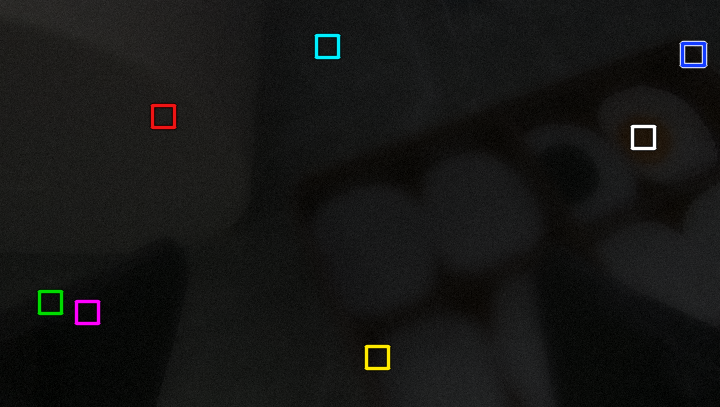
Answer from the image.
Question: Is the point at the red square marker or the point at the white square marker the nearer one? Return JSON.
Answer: {"estimate": "point at the red square marker"}

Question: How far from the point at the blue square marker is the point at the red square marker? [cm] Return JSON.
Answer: {"estimate_cm": 38.1}

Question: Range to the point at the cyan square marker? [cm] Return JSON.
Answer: {"estimate_cm": 50.0}

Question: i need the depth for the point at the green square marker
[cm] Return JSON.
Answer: {"estimate_cm": 10.4}

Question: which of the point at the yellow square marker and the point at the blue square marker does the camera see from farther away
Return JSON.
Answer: {"estimate": "point at the blue square marker"}

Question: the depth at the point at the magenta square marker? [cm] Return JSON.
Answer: {"estimate_cm": 10.2}

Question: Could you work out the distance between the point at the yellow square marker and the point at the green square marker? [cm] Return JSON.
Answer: {"estimate_cm": 28.4}

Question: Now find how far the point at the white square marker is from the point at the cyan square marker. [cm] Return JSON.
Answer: {"estimate_cm": 25.6}

